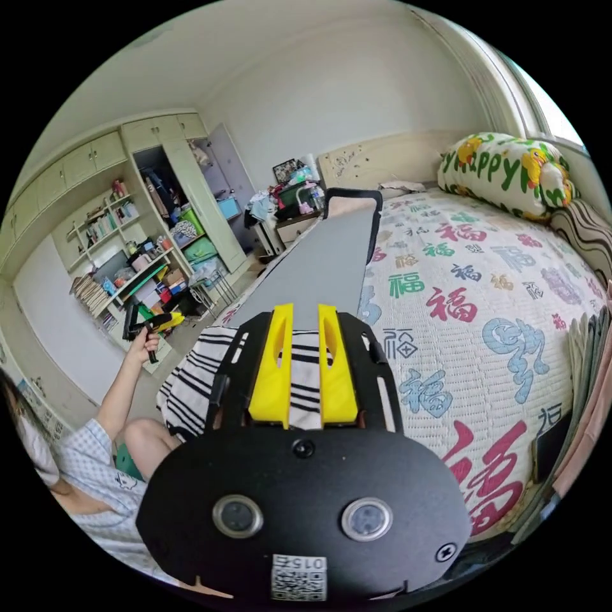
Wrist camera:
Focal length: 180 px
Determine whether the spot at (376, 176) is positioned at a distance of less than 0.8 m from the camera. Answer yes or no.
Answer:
no
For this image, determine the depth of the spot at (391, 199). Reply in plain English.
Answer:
Seen from the camera, the spot at (391, 199) lies at a depth of 1.30 m.
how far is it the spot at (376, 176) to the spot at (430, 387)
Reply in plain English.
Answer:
distance from the spot at (376, 176) to the spot at (430, 387) is roughly 2.16 m
